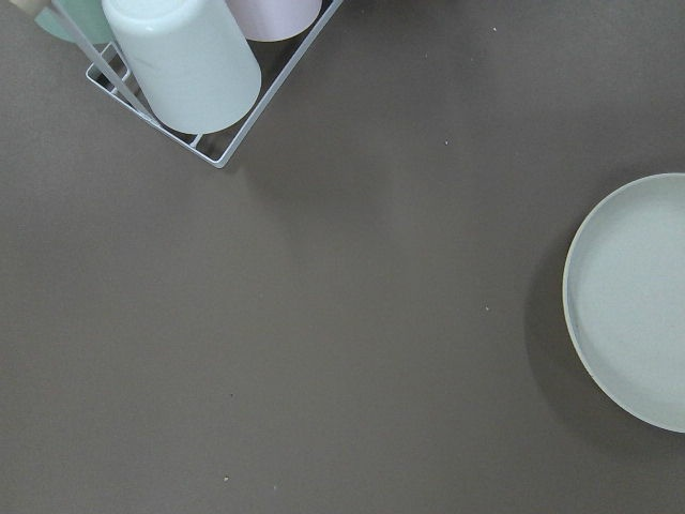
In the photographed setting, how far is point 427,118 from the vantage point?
16.49 inches

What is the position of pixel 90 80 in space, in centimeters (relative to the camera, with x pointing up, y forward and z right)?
(14.9, 41.2, -21.0)

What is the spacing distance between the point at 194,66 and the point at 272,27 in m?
0.086

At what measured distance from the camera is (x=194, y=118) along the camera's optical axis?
0.308 meters

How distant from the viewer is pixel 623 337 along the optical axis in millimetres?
404

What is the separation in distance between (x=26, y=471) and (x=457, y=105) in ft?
1.472

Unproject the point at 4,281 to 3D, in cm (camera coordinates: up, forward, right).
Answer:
(-1.7, 39.2, -26.7)

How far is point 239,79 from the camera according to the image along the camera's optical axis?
304 millimetres

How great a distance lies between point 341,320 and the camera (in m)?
0.398

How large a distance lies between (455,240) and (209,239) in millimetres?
200

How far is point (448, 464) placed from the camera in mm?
388

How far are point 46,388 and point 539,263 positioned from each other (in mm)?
403

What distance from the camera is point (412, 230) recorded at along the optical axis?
0.408 metres

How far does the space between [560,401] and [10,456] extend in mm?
429

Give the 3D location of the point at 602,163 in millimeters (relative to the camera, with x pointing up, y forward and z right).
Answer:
(82, 421, 219)

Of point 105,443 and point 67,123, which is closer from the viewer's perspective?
point 105,443

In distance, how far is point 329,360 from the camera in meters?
0.394

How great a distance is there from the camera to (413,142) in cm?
41.6

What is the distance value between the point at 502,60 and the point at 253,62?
0.752 feet
